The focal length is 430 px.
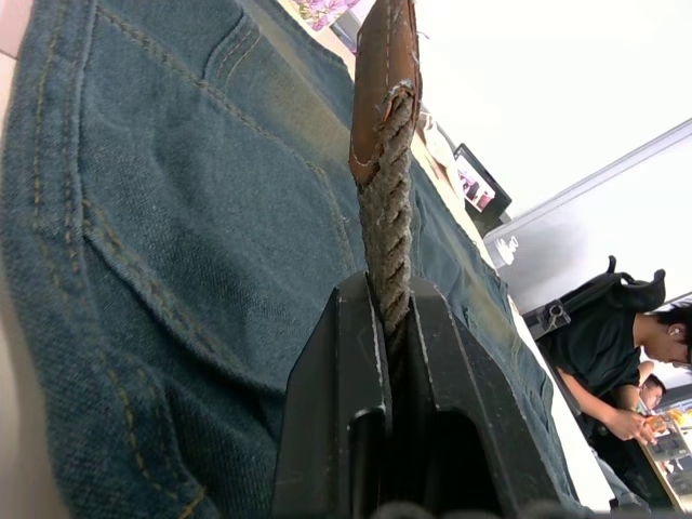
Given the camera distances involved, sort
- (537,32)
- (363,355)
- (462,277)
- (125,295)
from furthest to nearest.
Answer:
(537,32), (462,277), (125,295), (363,355)

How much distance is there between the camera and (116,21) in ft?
0.554

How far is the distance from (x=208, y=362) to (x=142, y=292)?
0.026 metres

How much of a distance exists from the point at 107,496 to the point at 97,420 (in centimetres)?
1.4

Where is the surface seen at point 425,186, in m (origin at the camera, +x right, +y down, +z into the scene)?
(0.090, -0.083, 0.487)

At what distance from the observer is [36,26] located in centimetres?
13.7

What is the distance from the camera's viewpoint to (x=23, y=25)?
0.134 metres

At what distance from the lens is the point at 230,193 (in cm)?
17.7

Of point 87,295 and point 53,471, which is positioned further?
point 87,295

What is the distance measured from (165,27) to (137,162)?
0.311ft

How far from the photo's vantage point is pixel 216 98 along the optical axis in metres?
0.203

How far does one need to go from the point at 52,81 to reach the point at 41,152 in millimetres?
33

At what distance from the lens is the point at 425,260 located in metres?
0.339

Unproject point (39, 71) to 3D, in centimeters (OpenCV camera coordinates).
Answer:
(-9.3, -5.7, 12.8)

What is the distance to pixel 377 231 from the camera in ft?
0.253

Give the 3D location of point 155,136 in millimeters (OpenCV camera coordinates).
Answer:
(-69, -44, 154)

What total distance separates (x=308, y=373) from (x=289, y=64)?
286mm

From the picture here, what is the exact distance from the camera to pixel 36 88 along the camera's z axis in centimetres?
12.4

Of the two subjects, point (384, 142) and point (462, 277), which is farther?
point (462, 277)

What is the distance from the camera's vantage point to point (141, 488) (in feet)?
0.265

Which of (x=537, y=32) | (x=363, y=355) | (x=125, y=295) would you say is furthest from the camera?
(x=537, y=32)

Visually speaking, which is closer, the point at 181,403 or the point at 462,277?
the point at 181,403

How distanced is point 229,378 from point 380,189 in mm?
76
